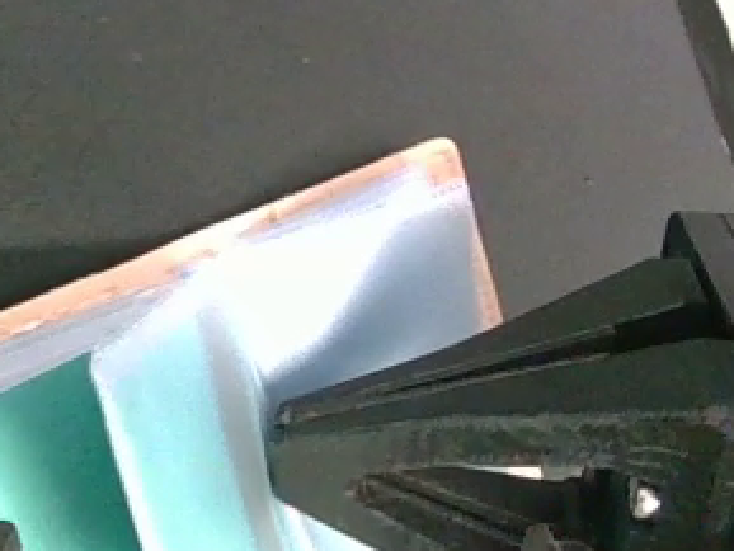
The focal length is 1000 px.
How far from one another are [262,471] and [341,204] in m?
0.058

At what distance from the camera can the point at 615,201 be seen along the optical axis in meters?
0.306

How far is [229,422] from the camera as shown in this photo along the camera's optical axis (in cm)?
17.7

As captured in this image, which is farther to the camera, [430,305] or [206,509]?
[430,305]

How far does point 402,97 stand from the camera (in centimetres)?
23.3

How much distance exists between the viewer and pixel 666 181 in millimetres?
334

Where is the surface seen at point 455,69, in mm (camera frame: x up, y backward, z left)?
(51, -250, -22)

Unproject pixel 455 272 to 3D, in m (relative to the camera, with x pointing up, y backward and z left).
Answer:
(0.001, -0.229, -0.020)

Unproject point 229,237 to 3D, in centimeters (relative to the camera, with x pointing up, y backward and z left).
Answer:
(0.7, -18.7, 2.6)

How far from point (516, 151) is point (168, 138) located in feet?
0.383

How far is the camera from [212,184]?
18.6cm

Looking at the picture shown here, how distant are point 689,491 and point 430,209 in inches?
3.74

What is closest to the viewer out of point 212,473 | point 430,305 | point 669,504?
point 669,504

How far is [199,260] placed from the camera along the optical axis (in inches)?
7.08

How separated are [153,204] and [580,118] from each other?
158 millimetres

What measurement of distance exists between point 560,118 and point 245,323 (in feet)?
0.454

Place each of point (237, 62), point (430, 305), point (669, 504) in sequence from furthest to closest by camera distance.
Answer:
point (430, 305) > point (237, 62) > point (669, 504)

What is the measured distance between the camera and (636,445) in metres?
0.148

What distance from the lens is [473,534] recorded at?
0.594 feet

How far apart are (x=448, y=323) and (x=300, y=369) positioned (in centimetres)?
4.6

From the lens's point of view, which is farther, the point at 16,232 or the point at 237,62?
the point at 237,62

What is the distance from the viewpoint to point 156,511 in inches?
6.36

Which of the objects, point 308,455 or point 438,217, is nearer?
point 308,455
